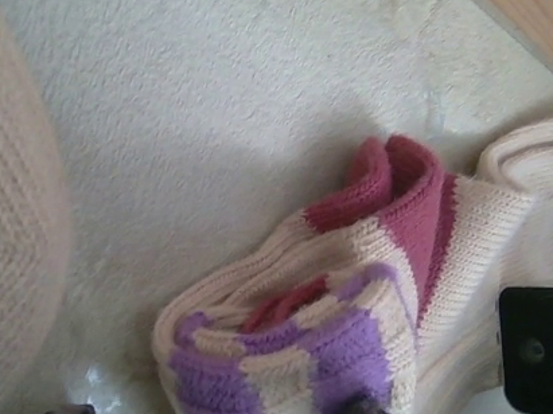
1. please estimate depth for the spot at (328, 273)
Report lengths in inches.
about 4.0 inches
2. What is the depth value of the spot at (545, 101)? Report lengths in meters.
about 0.206 meters
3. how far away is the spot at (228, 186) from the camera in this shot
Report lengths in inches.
about 4.4 inches
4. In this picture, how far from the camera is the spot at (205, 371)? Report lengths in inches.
about 3.4 inches
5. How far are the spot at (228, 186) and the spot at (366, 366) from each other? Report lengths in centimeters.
about 4.6 centimeters
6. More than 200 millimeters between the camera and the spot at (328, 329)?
no
